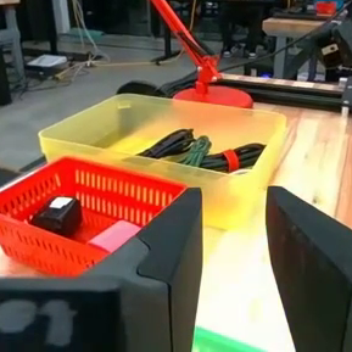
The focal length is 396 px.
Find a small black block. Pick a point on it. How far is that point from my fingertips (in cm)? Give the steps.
Where the fingertips would meet: at (238, 205), depth ≈ 11.0 cm
Small black block: at (57, 213), depth ≈ 35.7 cm
Forward = object depth − fingertip depth = 35.7 − 11.0 = 24.7 cm
Right of the fingertips ≈ -14.1 cm
Down from the fingertips ≈ 5.1 cm
Total distance = √(forward² + right² + down²) = √(24.7² + (-14.1)² + 5.1²) = 28.9 cm
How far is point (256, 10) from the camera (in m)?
3.86
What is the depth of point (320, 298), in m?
0.07
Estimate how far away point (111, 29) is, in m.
5.45
